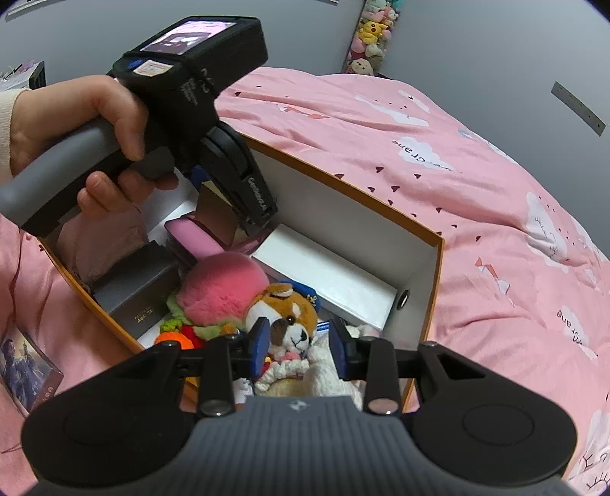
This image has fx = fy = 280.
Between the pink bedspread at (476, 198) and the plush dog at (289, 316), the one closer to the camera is the plush dog.
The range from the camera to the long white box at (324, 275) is 30.0 cm.
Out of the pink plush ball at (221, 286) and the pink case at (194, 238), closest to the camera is the pink plush ball.
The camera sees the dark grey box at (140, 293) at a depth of 20.0 cm.
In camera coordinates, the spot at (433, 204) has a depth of 45.0 cm.
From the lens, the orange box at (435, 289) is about 20.7 cm away.
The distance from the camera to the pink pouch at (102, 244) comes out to 19.3 cm.
